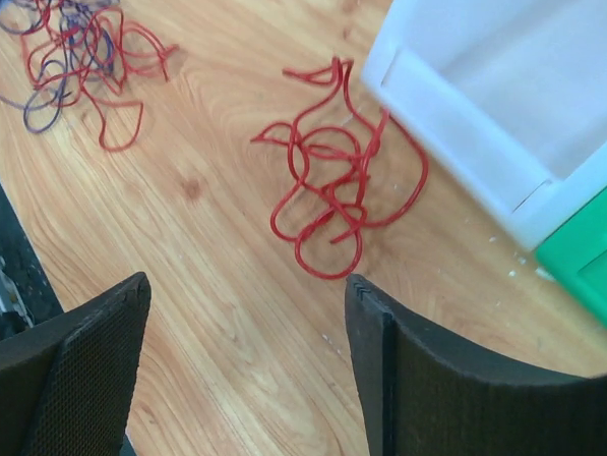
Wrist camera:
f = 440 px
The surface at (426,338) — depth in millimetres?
The camera is 92 mm from the surface at (426,338).
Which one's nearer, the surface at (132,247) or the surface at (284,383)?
The surface at (284,383) is in front.
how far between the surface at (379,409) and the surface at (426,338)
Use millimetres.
Somewhere around 29 mm.
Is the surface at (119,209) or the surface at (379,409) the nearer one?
It's the surface at (379,409).
